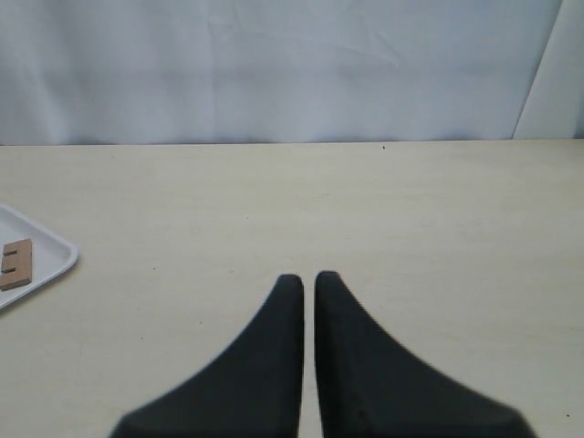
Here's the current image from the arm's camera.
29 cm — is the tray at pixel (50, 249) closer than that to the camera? No.
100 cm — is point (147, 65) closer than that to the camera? Yes.
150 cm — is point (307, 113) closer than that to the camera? Yes.
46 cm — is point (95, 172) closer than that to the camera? No.
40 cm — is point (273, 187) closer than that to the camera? No.
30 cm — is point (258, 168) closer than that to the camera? No.
